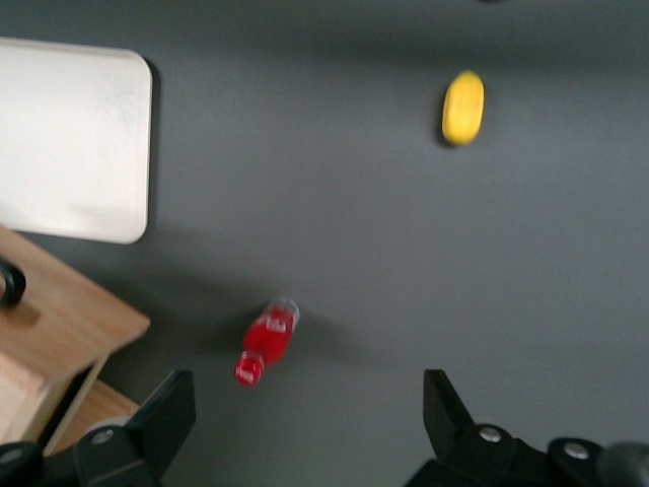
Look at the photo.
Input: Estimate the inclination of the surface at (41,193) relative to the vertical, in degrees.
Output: 90 degrees
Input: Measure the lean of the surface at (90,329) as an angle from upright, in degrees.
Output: 1 degree
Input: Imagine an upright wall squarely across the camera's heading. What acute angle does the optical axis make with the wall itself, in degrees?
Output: 10 degrees
